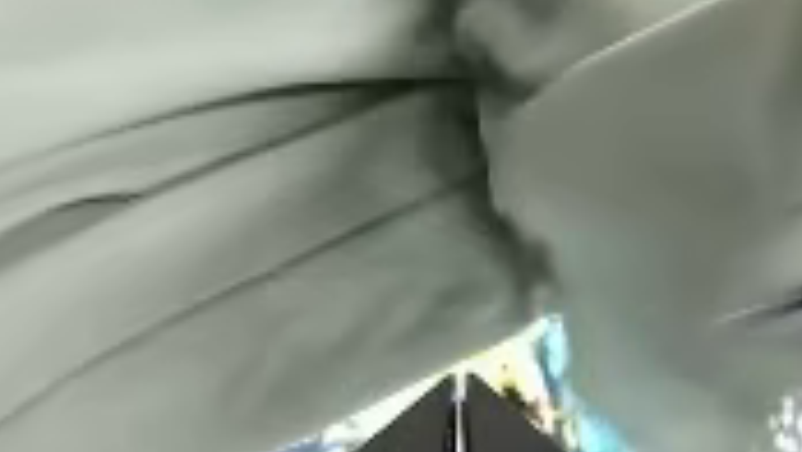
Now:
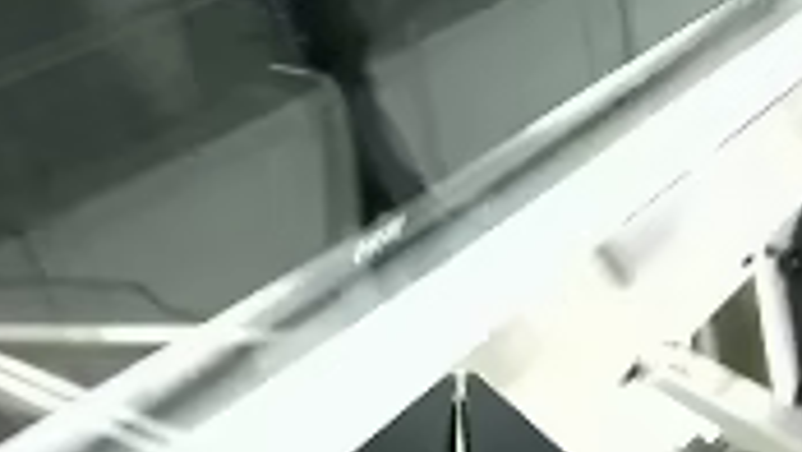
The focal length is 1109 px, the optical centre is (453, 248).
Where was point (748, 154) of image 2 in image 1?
out of view
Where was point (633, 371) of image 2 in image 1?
out of view
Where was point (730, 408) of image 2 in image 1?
out of view
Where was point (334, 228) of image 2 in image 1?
out of view
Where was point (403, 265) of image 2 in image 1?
out of view
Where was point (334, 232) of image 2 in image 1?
out of view
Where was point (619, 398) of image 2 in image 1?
out of view
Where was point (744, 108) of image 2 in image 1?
out of view
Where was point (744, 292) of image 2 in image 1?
out of view
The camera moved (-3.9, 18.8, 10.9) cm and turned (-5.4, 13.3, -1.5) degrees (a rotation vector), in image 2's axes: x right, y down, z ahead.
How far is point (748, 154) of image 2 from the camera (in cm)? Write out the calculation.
Same point in image 1: out of view, so can't triangulate
Depth by eye ≈ 62.4 cm
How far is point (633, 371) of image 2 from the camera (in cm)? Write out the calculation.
Same point in image 1: out of view, so can't triangulate
Depth by eye ≈ 54.9 cm
